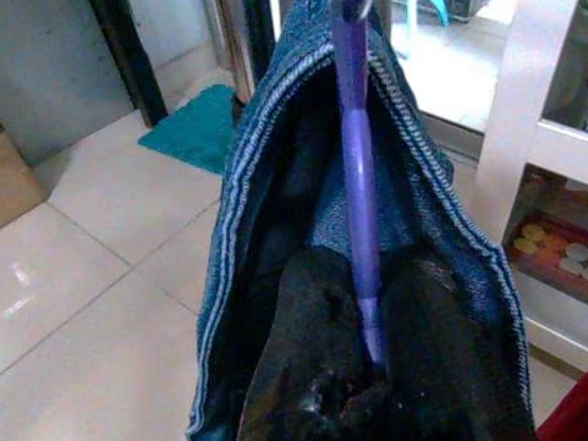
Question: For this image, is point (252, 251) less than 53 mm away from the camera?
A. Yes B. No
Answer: B. No

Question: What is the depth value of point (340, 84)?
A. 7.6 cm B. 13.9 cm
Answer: A. 7.6 cm

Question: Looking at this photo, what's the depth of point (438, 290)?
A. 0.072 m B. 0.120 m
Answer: A. 0.072 m

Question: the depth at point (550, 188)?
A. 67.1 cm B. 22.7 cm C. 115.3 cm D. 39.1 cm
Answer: A. 67.1 cm

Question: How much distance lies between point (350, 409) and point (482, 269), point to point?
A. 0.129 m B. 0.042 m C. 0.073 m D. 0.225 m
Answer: B. 0.042 m

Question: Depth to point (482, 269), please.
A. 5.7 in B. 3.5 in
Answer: B. 3.5 in

